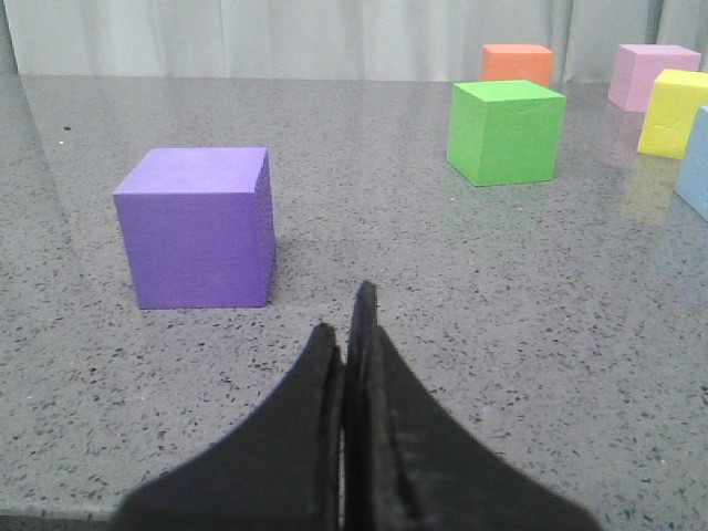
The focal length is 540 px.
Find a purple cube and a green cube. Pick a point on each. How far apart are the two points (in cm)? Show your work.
Purple cube: at (193, 205), depth ≈ 23.3 cm
Green cube: at (505, 122), depth ≈ 37.4 cm
Difference across the image ≈ 18.5 cm
Depth difference = 37.4 - 23.3 = 14.1 cm
Distance = sqrt(difference across the image^2 + depth difference^2) = sqrt(18.5^2 + 14.1^2) = 23.3 cm
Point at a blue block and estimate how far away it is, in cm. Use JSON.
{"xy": [691, 185], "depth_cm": 36.3}
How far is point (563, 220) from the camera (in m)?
0.344
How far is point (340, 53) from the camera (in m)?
0.719
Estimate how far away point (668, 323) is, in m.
0.248
